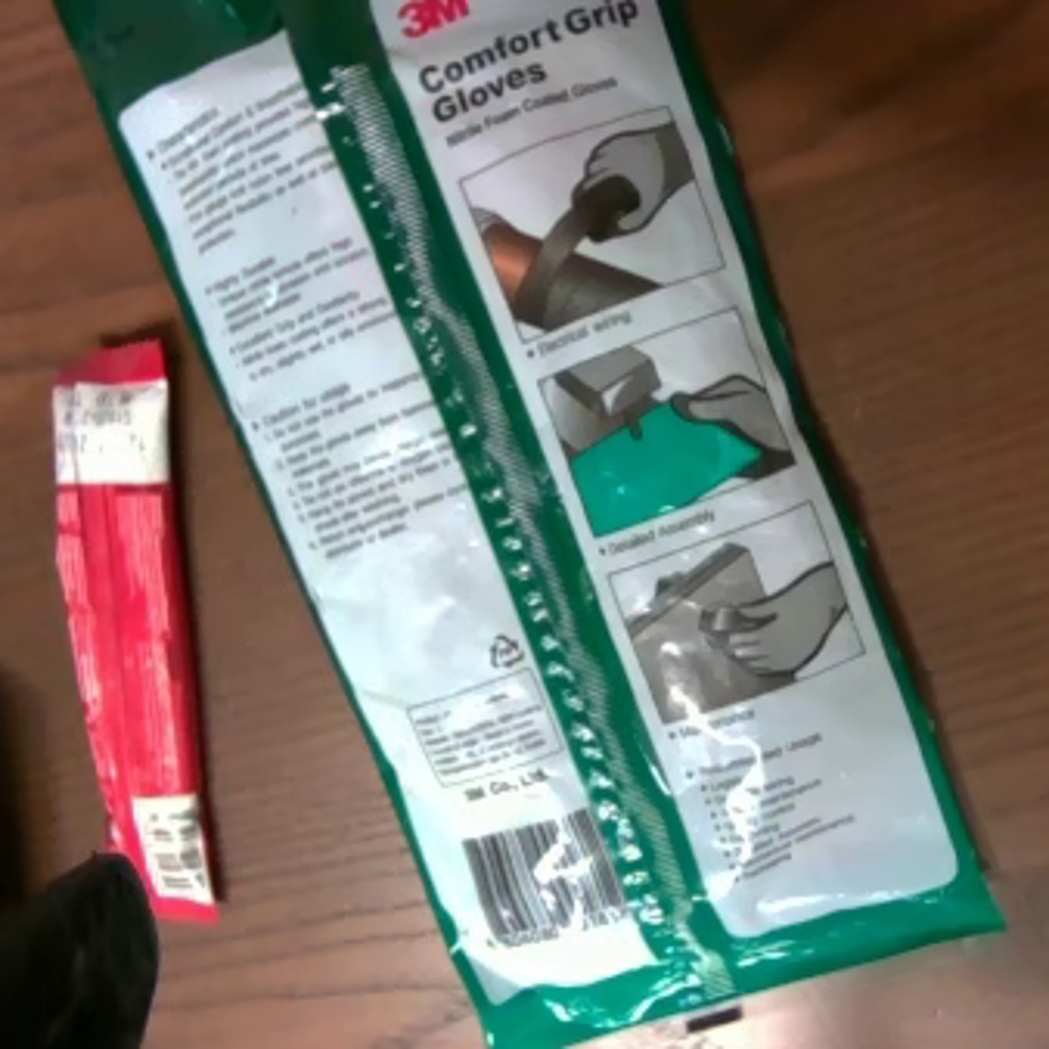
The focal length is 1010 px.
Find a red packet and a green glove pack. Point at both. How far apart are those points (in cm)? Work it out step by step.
Red packet: at (107, 401), depth ≈ 24.6 cm
Green glove pack: at (432, 175), depth ≈ 22.4 cm
Difference in the image plane ≈ 9.7 cm
Depth difference = 24.6 − 22.4 = 2.2 cm
Straight-line distance = √(difference in the image plane² + depth difference²) = √(9.7² + 2.2²) = 9.9 cm
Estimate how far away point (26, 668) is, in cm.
27.3
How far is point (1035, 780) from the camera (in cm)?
25.3
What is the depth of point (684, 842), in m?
0.246
